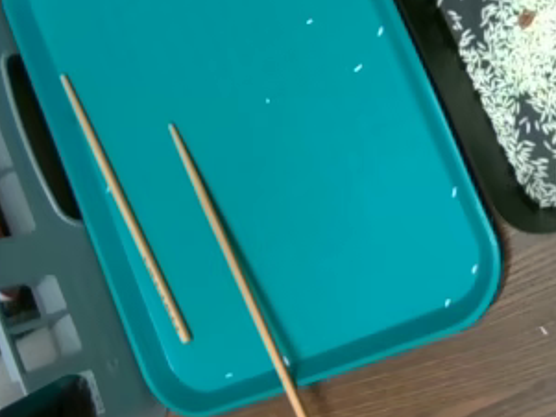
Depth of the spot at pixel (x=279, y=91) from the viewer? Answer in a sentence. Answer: The camera sees the spot at pixel (x=279, y=91) at a depth of 0.410 metres.
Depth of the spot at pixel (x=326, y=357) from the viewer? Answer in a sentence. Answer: The camera sees the spot at pixel (x=326, y=357) at a depth of 0.414 metres.
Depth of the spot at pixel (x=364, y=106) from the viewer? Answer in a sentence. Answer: The camera sees the spot at pixel (x=364, y=106) at a depth of 0.377 metres.
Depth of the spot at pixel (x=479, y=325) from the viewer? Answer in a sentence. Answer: The camera sees the spot at pixel (x=479, y=325) at a depth of 0.357 metres.
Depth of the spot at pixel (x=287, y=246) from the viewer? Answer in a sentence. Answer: The camera sees the spot at pixel (x=287, y=246) at a depth of 0.421 metres.
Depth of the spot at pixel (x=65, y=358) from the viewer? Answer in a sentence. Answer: The camera sees the spot at pixel (x=65, y=358) at a depth of 0.460 metres.
